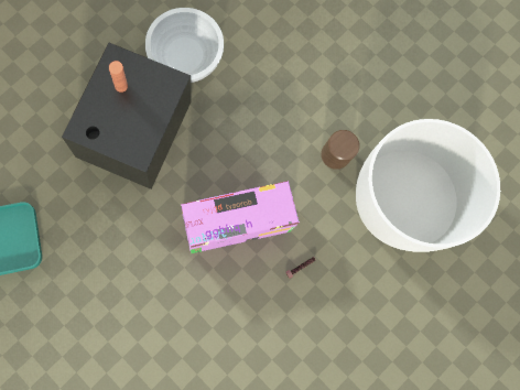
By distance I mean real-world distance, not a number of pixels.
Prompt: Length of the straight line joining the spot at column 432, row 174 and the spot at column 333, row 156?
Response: Approximately 11.2 centimeters.

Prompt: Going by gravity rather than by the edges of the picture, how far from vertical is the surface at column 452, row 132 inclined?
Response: Approximately 2°.

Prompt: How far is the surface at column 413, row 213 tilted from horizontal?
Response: Approximately 0°.

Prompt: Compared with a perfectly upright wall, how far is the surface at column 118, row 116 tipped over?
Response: Approximately 90°.

